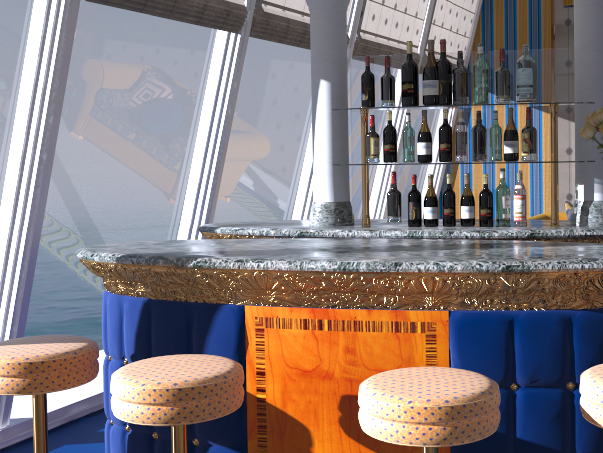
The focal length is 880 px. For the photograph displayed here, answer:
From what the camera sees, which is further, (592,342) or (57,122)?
(57,122)

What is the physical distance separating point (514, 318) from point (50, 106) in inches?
97.4

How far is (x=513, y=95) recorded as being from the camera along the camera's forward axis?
13.2 ft

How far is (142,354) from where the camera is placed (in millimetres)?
3280

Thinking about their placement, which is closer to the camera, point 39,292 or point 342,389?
point 342,389

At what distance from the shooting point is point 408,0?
7.54 m

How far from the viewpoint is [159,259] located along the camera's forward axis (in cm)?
313

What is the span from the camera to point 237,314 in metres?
3.07

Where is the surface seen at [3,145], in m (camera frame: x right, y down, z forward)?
(-7.93, -2.19, 24.32)

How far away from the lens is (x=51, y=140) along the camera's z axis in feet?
14.0

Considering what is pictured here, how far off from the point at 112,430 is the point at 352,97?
186 centimetres

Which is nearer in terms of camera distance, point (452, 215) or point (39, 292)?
point (452, 215)

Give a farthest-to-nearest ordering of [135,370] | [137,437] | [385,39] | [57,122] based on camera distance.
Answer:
[385,39] > [57,122] > [137,437] > [135,370]

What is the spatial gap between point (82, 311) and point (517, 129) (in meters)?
23.7

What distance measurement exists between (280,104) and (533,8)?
801 inches

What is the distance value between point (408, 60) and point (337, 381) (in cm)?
170

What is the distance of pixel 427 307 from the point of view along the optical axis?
9.39 ft

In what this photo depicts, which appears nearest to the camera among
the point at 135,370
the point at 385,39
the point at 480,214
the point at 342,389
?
the point at 135,370

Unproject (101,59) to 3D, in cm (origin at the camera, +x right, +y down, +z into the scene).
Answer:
(-572, -479, 2571)

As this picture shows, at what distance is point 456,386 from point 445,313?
509 mm

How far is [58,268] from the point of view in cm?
2568

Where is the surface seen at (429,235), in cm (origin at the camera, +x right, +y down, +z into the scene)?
(56, 4, 385)

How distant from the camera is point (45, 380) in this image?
293 centimetres
